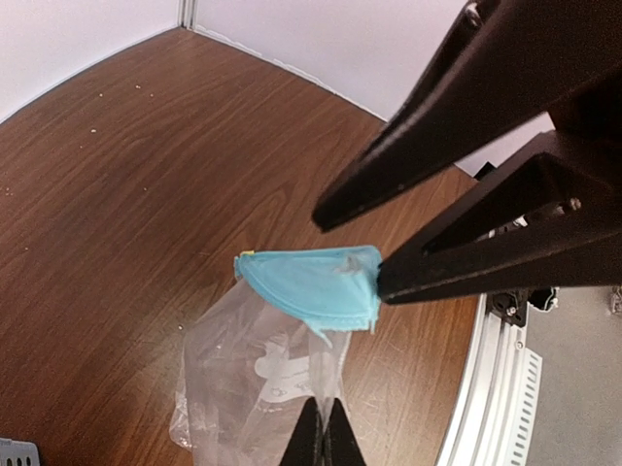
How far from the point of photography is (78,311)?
9.29 inches

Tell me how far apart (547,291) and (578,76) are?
1.658ft

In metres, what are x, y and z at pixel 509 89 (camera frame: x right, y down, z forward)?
(0.027, -0.022, 0.038)

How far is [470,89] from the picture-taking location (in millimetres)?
41

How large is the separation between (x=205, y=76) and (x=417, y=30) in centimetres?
34.7

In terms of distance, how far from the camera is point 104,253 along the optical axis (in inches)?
10.70

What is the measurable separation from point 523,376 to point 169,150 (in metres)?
0.521

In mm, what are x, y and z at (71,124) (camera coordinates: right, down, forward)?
(-337, -160, 336)

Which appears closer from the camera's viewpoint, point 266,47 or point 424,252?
point 424,252

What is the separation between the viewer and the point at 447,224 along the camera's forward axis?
0.083m

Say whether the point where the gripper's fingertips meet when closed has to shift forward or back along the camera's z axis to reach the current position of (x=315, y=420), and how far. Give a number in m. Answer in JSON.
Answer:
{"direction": "back", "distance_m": 0.017}

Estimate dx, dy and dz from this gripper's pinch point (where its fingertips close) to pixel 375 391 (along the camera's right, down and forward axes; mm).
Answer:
(51, 86, 189)

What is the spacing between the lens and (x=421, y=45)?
1.439 ft

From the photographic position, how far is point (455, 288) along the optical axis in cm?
6.9

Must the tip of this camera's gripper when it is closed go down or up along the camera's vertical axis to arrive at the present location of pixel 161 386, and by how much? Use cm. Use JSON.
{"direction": "down", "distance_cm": 6.6}

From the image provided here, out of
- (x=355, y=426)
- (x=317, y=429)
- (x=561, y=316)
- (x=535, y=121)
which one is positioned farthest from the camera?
(x=535, y=121)

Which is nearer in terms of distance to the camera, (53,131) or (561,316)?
(53,131)

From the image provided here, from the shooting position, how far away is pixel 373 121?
1.686 feet

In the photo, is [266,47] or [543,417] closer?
[543,417]

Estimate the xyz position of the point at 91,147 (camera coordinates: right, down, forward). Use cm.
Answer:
(-28.5, -12.0, 32.9)

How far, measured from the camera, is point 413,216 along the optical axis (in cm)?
42.0

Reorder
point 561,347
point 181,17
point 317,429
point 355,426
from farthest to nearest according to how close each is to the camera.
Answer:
1. point 181,17
2. point 561,347
3. point 355,426
4. point 317,429

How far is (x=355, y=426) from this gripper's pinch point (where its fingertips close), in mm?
202

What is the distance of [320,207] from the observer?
6.6cm

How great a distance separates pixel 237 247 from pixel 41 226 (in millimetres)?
222

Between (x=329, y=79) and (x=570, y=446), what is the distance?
2.310 ft

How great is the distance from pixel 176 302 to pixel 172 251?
53mm
